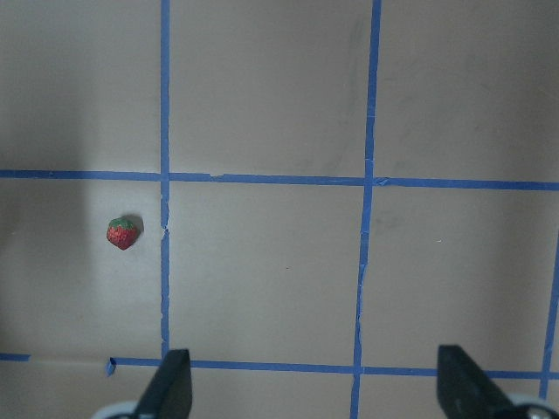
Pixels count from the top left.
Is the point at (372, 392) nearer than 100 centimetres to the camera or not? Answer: yes
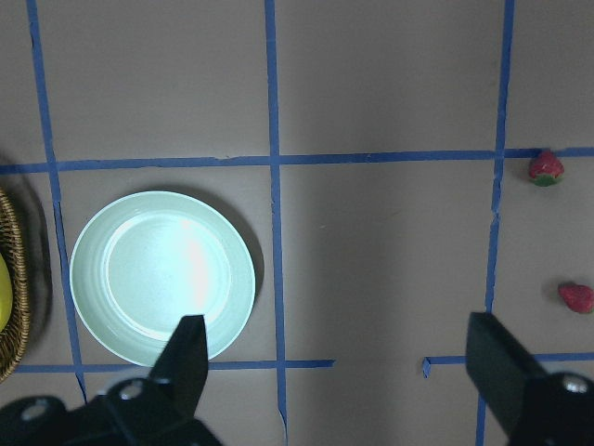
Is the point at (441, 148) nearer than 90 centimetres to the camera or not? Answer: yes
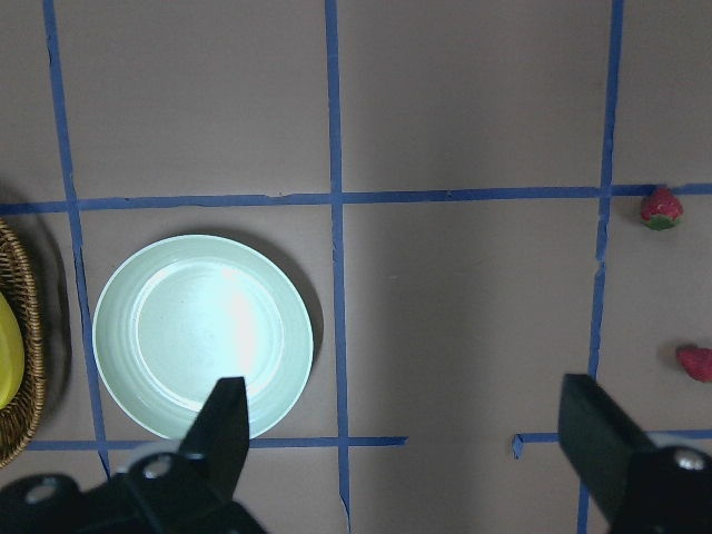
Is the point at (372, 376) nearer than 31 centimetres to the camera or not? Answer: no
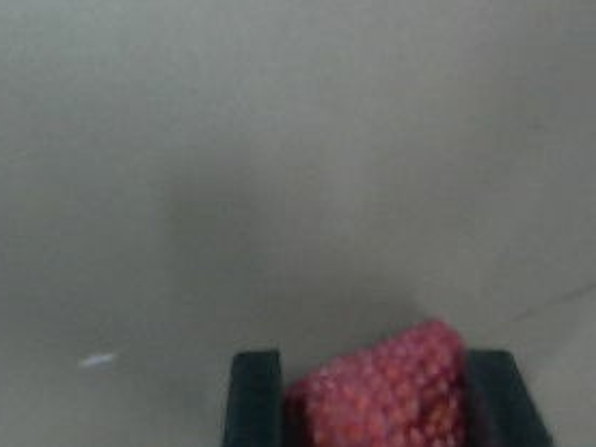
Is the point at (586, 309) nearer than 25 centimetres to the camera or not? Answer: yes
